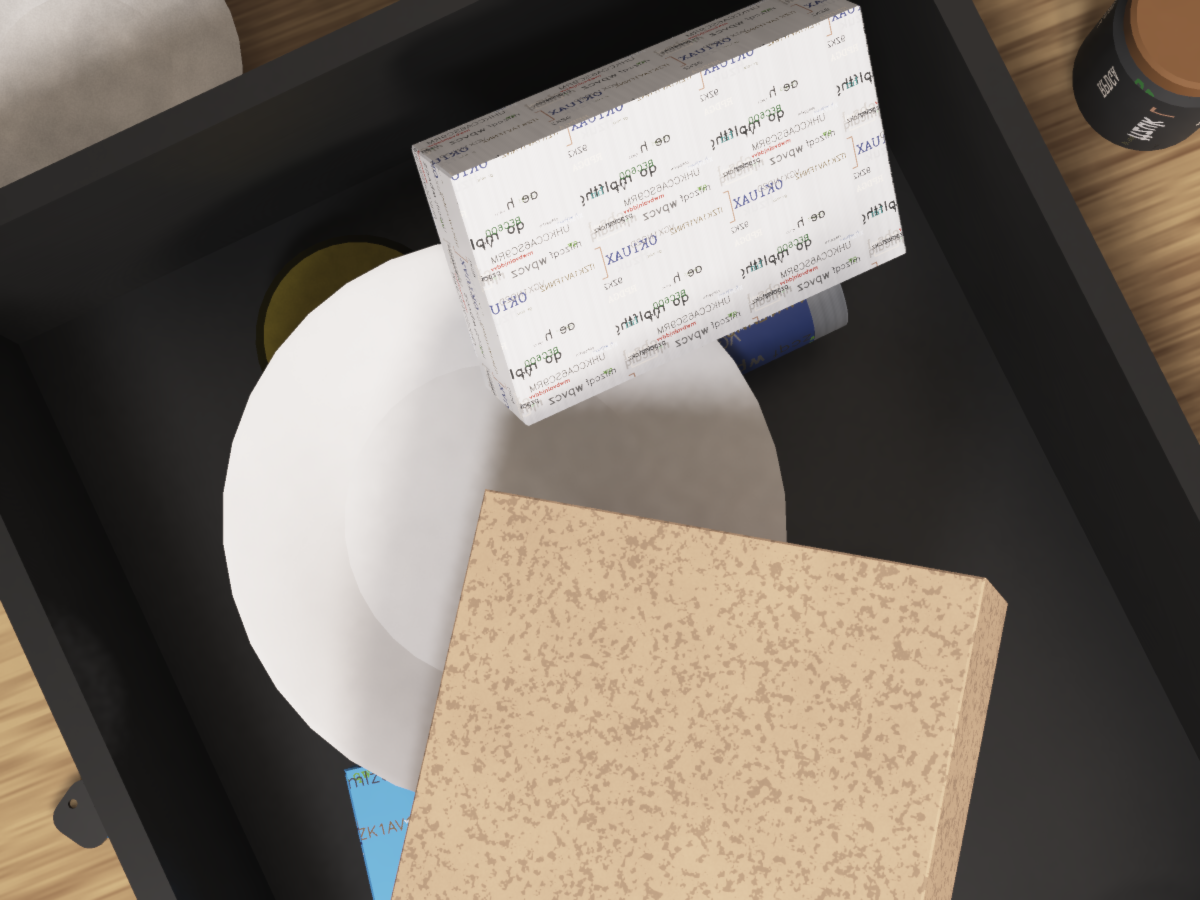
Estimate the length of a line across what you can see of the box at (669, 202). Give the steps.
Real size: about 16.9 cm
Edge pixels: (456, 291), (880, 115)
Size in the image = sqrt((880 - 456)^2 + (291 - 115)^2) = 459 px
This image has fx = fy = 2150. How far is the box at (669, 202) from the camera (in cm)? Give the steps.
Distance = focal length * real size / size in the image = 2150 * 16.9 / 459 = 79.2 cm
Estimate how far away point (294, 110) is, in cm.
79.0
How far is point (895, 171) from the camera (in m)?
0.931
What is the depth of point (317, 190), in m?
0.910
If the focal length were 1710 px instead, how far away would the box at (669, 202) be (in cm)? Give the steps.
Distance = focal length * real size / size in the image = 1710 * 16.9 / 459 = 63.0 cm
